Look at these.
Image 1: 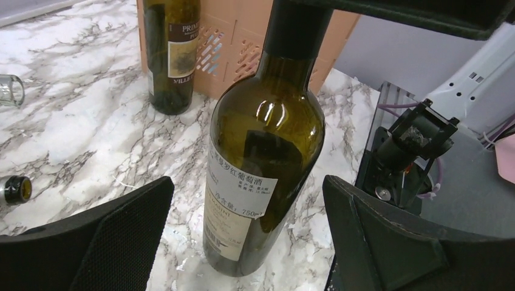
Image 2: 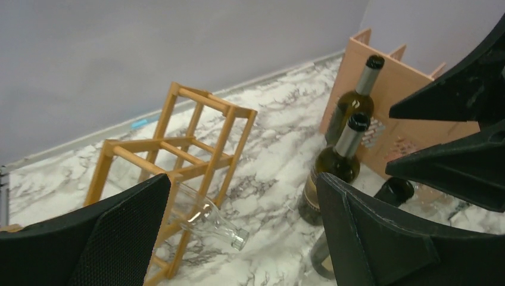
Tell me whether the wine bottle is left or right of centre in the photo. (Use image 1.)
Left
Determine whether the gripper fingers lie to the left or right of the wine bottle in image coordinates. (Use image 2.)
Left
